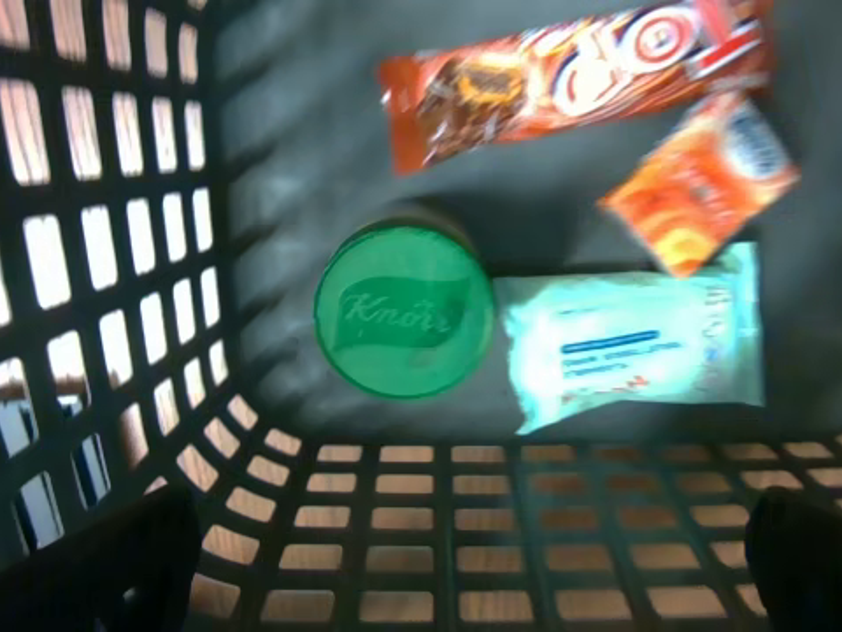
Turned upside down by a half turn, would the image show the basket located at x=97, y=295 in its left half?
no
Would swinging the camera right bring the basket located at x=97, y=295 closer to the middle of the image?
no
